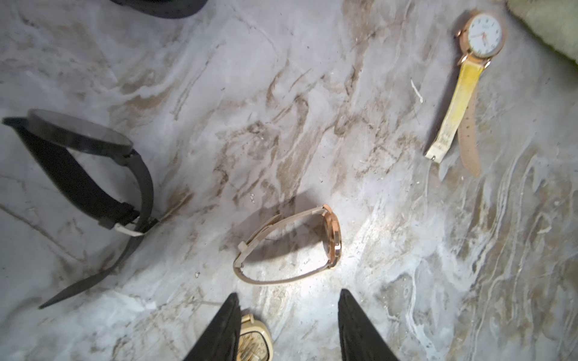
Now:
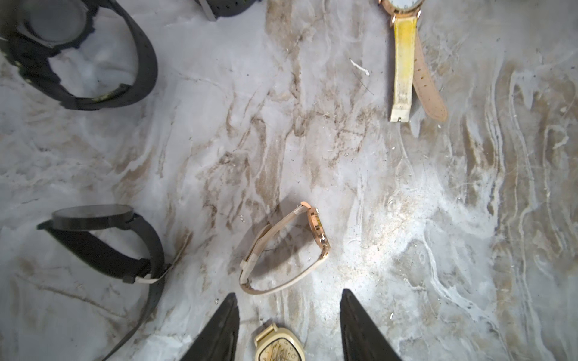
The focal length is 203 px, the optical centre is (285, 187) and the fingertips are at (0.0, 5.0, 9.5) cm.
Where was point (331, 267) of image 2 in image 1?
[324, 276]
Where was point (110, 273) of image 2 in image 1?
[84, 208]
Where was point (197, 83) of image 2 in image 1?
[251, 30]
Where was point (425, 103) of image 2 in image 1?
[463, 152]
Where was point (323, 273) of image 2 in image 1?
[314, 279]
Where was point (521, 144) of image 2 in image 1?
[517, 219]
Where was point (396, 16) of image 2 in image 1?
[467, 57]
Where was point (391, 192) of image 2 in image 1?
[402, 223]
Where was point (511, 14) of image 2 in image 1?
[552, 102]
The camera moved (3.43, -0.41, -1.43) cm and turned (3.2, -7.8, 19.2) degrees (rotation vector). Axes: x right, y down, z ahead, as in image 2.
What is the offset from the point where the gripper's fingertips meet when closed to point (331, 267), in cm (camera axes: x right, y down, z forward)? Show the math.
Match in image 1: (324, 276)
Lens distortion: small
Corrected for the turn = (324, 276) rotated by (-3.2, 7.8, -19.2) degrees = (386, 270)
Shift in x = 386 - 331 = 55 px
Pixels from centre = 386 - 285 = 101 px
Depth = (focal length × move right - pixels from centre × move ahead) / shift = (203 × 3.43 - 101 × (-1.43)) / 55 = (696.29 - (-144.43)) / 55 = 840.72 / 55 = 15.3 cm
Right of the camera ≈ 3.5 cm
Down from the camera ≈ 5.7 cm
From the fingertips = (right, down, depth) - fingertips = (3.5, 5.7, 15.3) - (0.0, 5.0, 9.5) = (3.5, 0.7, 5.8) cm
Between the fingers? no
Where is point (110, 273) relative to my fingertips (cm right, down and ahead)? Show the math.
Match in image 1: (84, 208)
Lens distortion: small
Corrected for the turn = (84, 208) rotated by (-3.2, 7.8, -19.2) degrees = (147, 271)
Shift in x = 147 - 110 = 37 px
Pixels from centre = 147 - 285 = -138 px
Depth = (focal length × move right - pixels from centre × move ahead) / shift = (203 × 3.43 - (-138) × (-1.43)) / 37 = (696.29 - 197.34) / 37 = 498.95 / 37 = 13.5 cm
Right of the camera ≈ -11.7 cm
Down from the camera ≈ 5.3 cm
From the fingertips = (right, down, depth) - fingertips = (-11.7, 5.3, 13.5) - (0.0, 5.0, 9.5) = (-11.7, 0.3, 4.0) cm
Between the fingers? no
